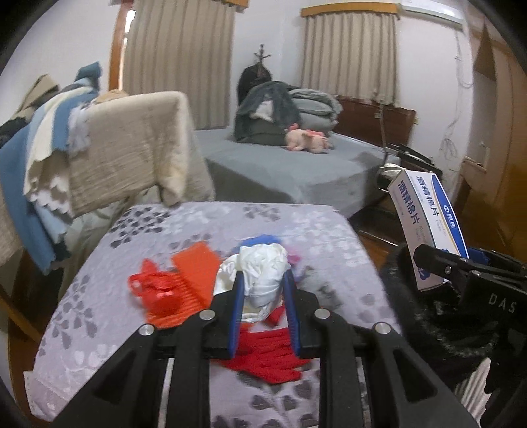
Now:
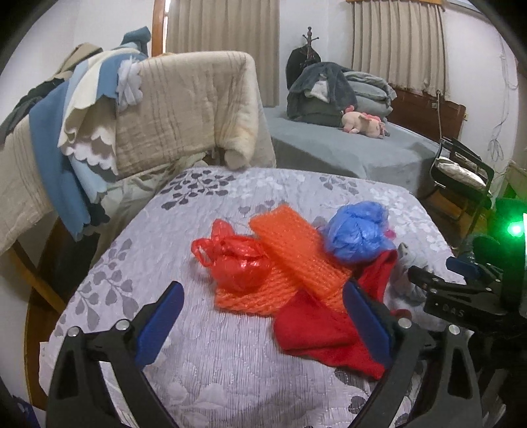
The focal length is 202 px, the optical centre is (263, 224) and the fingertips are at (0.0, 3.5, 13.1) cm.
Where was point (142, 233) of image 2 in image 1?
[96, 269]
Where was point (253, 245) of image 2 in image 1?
[168, 279]
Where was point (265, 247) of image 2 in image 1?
[183, 278]
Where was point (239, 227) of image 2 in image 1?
[167, 261]
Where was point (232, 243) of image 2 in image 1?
[152, 278]
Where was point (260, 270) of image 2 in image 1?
[173, 298]
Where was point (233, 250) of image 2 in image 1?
[153, 284]
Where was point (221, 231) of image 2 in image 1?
[147, 269]
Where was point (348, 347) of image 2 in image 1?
[245, 356]
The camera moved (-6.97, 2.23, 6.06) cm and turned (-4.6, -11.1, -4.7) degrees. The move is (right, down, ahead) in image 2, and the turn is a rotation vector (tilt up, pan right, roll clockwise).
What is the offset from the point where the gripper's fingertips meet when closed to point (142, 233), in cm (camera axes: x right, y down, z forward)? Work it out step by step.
Match in image 1: (96, 269)
Lens distortion: too large to triangulate
Depth ≈ 27.7 cm
Right of the camera ≈ -19.2 cm
Down from the camera ≈ 1.4 cm
Offset = (right, down, depth) - fingertips = (-19.2, 1.4, 27.7) - (0.0, 3.5, 13.1) = (-19.2, -2.1, 14.6) cm
Would closing now pinch that exact spot? no
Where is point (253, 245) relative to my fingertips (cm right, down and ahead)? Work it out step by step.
Match in image 1: (168, 279)
Lens distortion: too large to triangulate
Depth ≈ 18.9 cm
Right of the camera = (x - centre x) * depth / focal length = (253 - 263) * 18.9 / 202 = -0.9 cm
Down from the camera = (y - centre y) * depth / focal length = (245 - 224) * 18.9 / 202 = 2.0 cm
Offset = (right, down, depth) - fingertips = (-0.9, 2.0, 18.9) - (0.0, 3.5, 13.1) = (-0.9, -1.5, 5.8) cm
Would closing now pinch that exact spot? no
